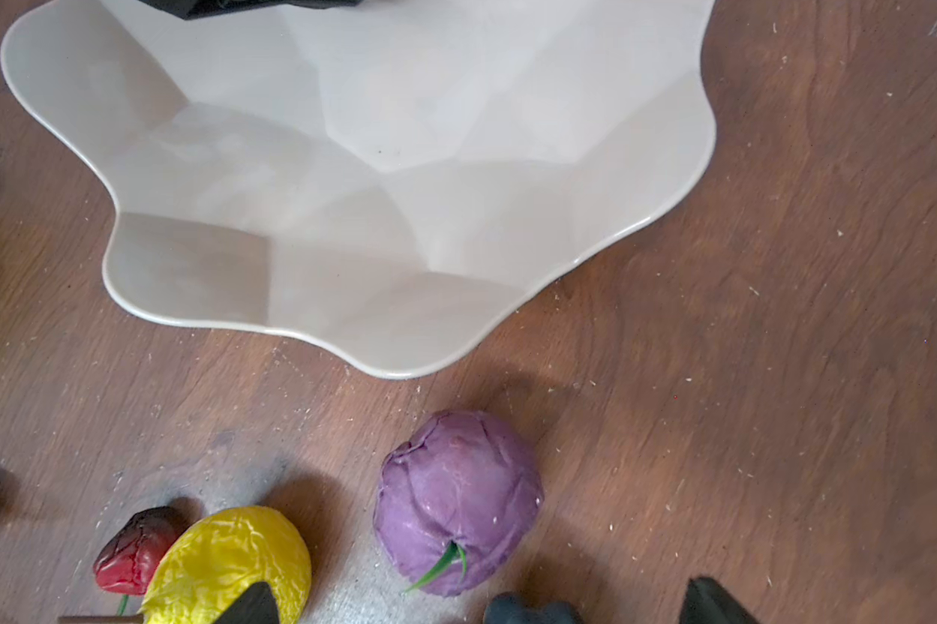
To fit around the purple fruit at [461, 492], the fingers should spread 57 millimetres.
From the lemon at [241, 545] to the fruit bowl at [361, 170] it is 149 millimetres.
